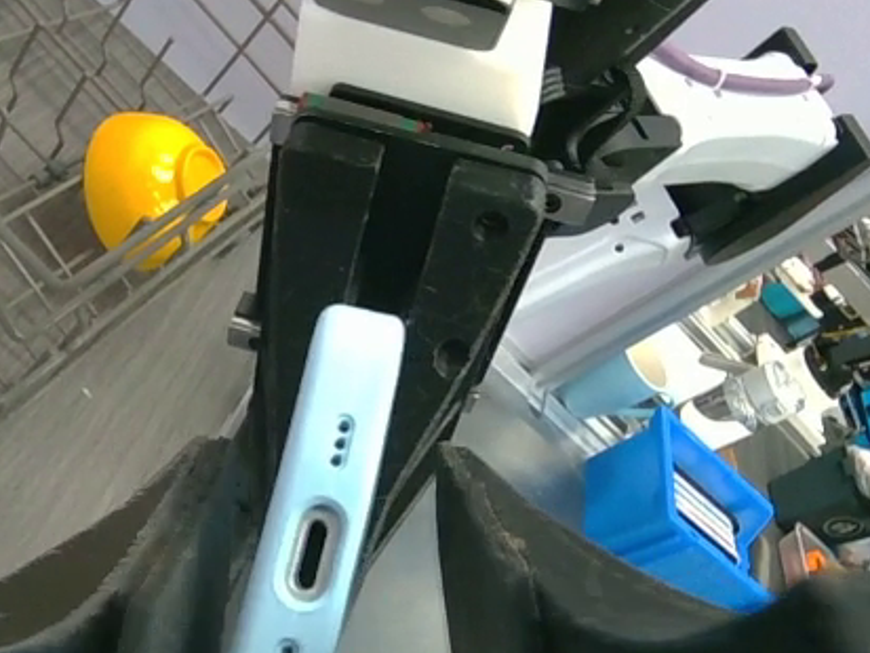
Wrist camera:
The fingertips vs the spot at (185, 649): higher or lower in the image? Higher.
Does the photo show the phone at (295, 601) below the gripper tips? Yes.
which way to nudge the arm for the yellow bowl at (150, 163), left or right Left.
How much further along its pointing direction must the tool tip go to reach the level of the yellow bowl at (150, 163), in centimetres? Roughly 35.7 cm.
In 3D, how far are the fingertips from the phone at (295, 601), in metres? Roughly 0.056 m.
